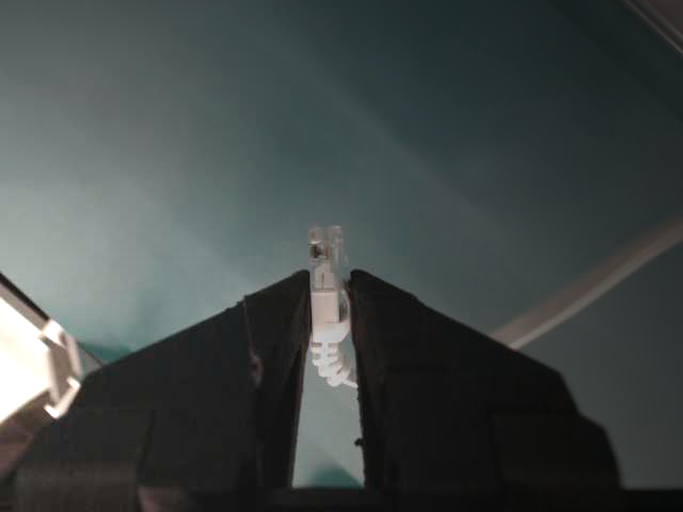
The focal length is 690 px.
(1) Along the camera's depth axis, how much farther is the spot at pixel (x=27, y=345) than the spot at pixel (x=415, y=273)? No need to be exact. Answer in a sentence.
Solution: It's 5 cm deeper.
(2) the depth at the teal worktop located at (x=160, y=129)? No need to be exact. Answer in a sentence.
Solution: It's 23 cm away.
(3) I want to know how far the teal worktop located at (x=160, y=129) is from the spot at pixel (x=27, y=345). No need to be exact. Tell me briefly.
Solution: Approximately 11 cm.
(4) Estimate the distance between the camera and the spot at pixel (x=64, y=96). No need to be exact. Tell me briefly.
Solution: Close to 23 cm.
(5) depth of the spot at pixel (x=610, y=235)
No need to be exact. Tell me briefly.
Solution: Maybe 21 cm.
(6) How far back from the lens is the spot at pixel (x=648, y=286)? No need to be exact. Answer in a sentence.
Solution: It's roughly 21 cm from the lens.
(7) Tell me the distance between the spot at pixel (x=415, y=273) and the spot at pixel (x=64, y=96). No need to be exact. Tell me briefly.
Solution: ~13 cm
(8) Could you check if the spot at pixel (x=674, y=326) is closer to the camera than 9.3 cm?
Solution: No.
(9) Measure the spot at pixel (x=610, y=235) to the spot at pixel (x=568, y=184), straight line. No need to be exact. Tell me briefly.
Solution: Around 2 cm, point to point.
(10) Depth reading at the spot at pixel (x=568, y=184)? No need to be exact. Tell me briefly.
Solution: Depth: 21 cm.
